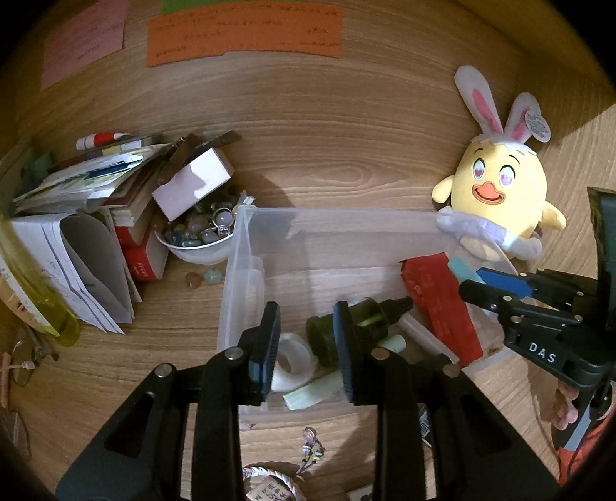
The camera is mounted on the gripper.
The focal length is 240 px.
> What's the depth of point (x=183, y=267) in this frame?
Point (x=183, y=267) sits about 23.9 cm away.
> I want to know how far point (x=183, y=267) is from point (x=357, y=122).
Around 26.4 cm, point to point.
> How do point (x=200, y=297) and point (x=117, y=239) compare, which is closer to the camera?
Point (x=117, y=239), I think.
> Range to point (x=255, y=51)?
Roughly 17.4 cm.
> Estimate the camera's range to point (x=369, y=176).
Estimated at 30.6 cm.
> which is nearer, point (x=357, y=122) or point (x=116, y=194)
Point (x=116, y=194) is nearer.
